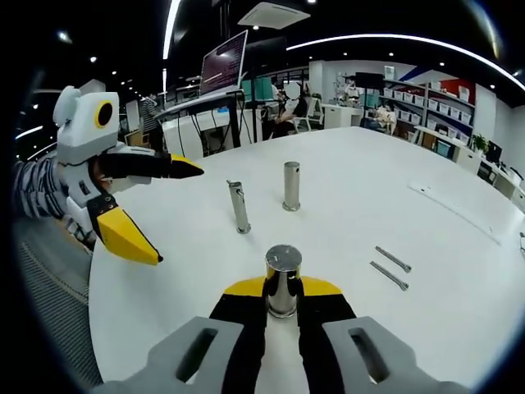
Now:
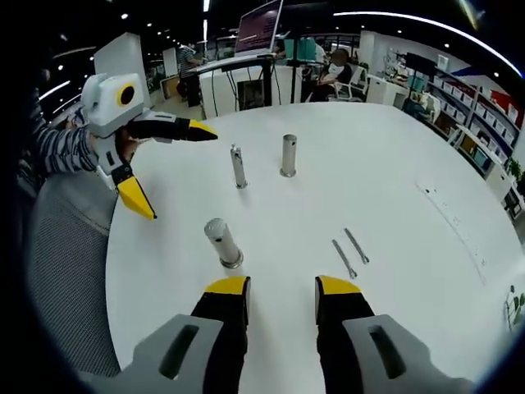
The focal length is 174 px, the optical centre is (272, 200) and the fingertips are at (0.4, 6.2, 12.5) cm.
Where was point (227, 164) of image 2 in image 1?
[221, 209]
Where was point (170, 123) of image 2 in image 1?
[149, 157]
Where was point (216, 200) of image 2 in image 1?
[219, 249]
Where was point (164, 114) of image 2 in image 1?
[141, 148]
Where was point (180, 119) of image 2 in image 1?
[160, 152]
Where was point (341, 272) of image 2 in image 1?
[391, 288]
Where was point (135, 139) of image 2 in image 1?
[108, 179]
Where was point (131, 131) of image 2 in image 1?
[103, 169]
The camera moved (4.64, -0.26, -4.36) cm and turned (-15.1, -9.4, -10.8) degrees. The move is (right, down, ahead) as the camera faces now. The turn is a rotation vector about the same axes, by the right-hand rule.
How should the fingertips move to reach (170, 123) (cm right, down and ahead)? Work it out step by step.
In image 1: (149, 157)
Lens distortion: too large to triangulate
Estimated depth ≈ 19.1 cm
Right of the camera ≈ -14.0 cm
Down from the camera ≈ -10.6 cm
From the fingertips = (right, down, depth) - fingertips = (-14.0, -10.6, 19.1) - (0.4, 6.2, 12.5) = (-14.4, -16.8, 6.6) cm
Between the fingers? no
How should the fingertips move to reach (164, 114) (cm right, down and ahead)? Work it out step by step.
In image 1: (141, 148)
Lens distortion: too large to triangulate
Estimated depth ≈ 19.5 cm
Right of the camera ≈ -15.8 cm
Down from the camera ≈ -12.6 cm
From the fingertips = (right, down, depth) - fingertips = (-15.8, -12.6, 19.5) - (0.4, 6.2, 12.5) = (-16.2, -18.8, 7.0) cm
Between the fingers? no
